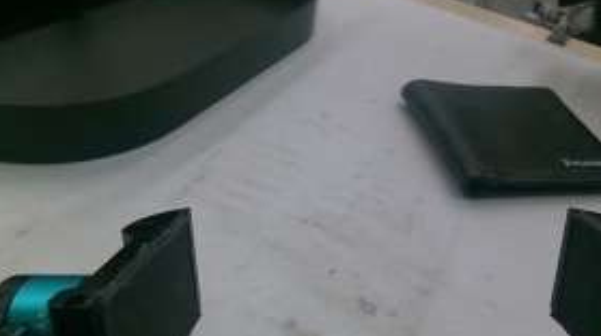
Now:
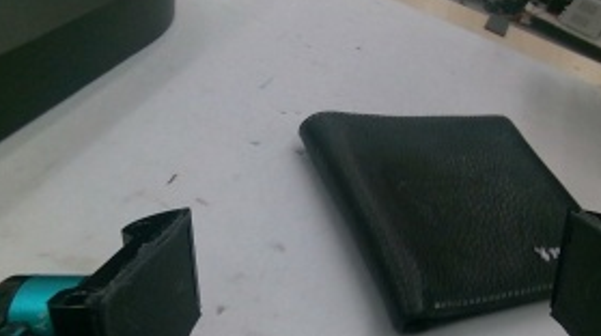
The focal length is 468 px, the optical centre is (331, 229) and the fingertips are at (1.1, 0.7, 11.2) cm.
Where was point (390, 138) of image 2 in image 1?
[461, 93]
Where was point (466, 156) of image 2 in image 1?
[519, 110]
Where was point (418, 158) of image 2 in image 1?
[479, 104]
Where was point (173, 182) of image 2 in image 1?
[326, 116]
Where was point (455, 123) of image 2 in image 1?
[507, 88]
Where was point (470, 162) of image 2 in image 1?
[522, 113]
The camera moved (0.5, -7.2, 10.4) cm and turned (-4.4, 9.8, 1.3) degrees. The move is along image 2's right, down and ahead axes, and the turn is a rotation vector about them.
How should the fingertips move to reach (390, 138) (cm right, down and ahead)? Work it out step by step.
Match in image 1: (461, 93)
Lens distortion: small
With the camera's turn undone = (461, 93) rotated by (4.4, -9.8, -1.3) degrees = (377, 56)
Shift in y = 56 − 138 = -82 px
Pixels from centre = 56 − 229 = -173 px
Depth = (focal length × move down − pixels from centre × move ahead) ÷ shift = (468 × (-7.2) − (-173) × 10.4) ÷ (-82) = (-3369.6 − (-1799.2)) ÷ (-82) = -1570.4 ÷ (-82) = 19.2 cm
Right of the camera = (x − centre x) × depth ÷ focal length = (390 − 331) × 19.2 ÷ 468 = 2.4 cm
Down from the camera = (y − centre y) × depth ÷ focal length = (138 − 229) × 19.2 ÷ 468 = -3.7 cm
Offset = (right, down, depth) − fingertips = (2.4, -3.7, 19.2) − (1.1, 0.7, 11.2) = (1.3, -4.4, 8.0) cm
Between the fingers? no
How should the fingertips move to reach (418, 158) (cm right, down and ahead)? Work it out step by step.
Match in image 1: (479, 104)
Lens distortion: small
With the camera's turn undone = (479, 104) rotated by (4.4, -9.8, -1.3) degrees = (394, 68)
Shift in y = 68 − 158 = -90 px
Pixels from centre = 68 − 229 = -161 px
Depth = (focal length × move down − pixels from centre × move ahead) ÷ shift = (468 × (-7.2) − (-161) × 10.4) ÷ (-90) = (-3369.6 − (-1674.4)) ÷ (-90) = -1695.2 ÷ (-90) = 18.8 cm
Right of the camera = (x − centre x) × depth ÷ focal length = (418 − 331) × 18.8 ÷ 468 = 3.5 cm
Down from the camera = (y − centre y) × depth ÷ focal length = (158 − 229) × 18.8 ÷ 468 = -2.9 cm
Offset = (right, down, depth) − fingertips = (3.5, -2.9, 18.8) − (1.1, 0.7, 11.2) = (2.4, -3.6, 7.6) cm
Between the fingers? no
